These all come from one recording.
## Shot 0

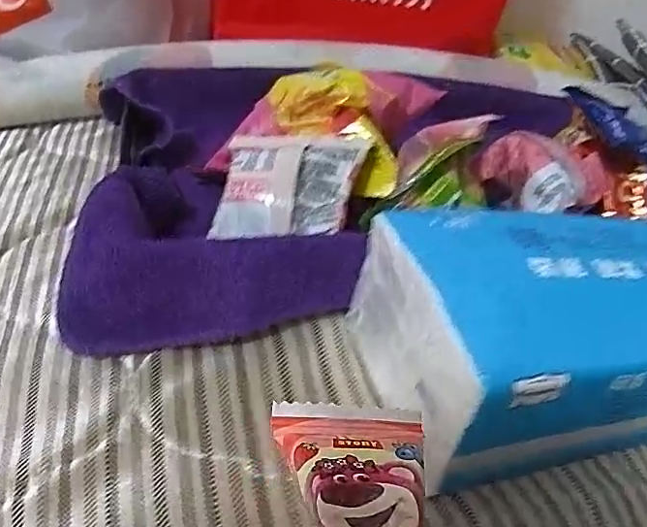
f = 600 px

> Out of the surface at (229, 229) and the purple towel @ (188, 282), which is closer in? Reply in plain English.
The purple towel @ (188, 282), it seems.
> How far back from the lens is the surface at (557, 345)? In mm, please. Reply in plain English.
Close to 162 mm.
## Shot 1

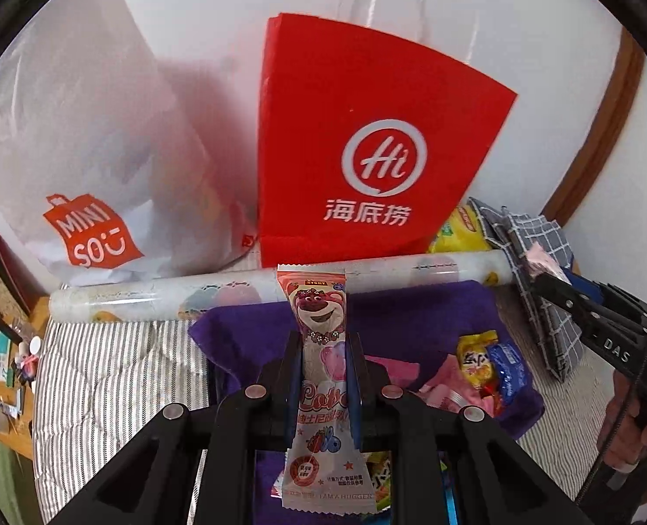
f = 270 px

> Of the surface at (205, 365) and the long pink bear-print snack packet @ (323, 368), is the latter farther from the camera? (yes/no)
no
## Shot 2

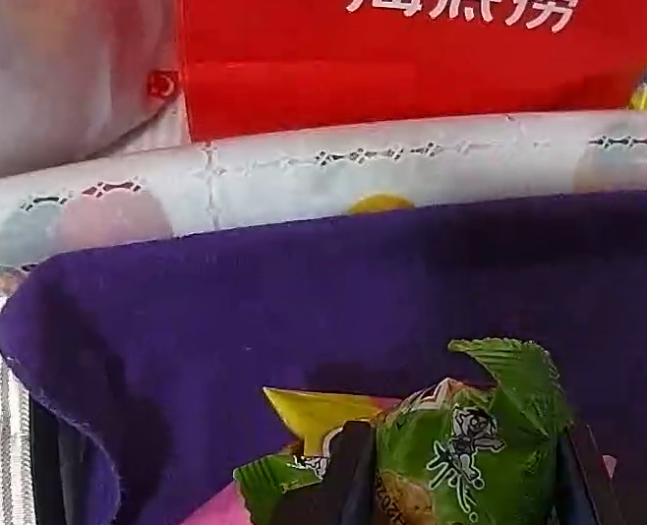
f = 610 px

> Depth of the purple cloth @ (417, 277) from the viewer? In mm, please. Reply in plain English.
Its depth is about 236 mm.
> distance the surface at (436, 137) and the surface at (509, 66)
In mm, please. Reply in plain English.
Around 59 mm.
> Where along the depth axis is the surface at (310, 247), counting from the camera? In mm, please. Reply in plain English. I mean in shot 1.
It's roughly 307 mm from the lens.
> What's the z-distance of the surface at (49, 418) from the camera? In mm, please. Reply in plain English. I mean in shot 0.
About 190 mm from the camera.
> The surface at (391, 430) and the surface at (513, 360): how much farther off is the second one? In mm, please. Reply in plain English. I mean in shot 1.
My estimate is 139 mm.
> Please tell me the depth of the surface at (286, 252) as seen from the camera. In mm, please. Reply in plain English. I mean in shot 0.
The surface at (286, 252) sits about 219 mm away.
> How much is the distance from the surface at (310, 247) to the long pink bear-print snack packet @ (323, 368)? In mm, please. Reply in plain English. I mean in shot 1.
211 mm or so.
